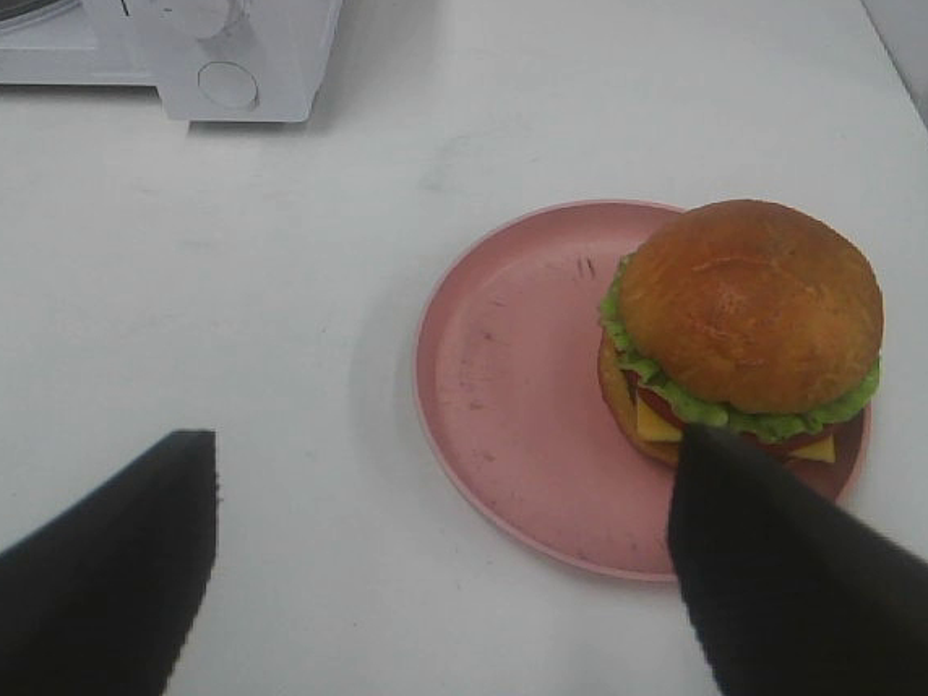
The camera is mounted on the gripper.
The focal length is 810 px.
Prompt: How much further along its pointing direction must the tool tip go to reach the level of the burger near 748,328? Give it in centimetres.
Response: around 17.8 centimeters

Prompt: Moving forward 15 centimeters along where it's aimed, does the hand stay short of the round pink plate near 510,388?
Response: yes

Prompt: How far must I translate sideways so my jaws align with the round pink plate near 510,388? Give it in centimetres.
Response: 3.8 centimeters to the right

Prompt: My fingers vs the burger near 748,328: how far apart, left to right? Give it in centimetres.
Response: 11.9 centimeters to the right

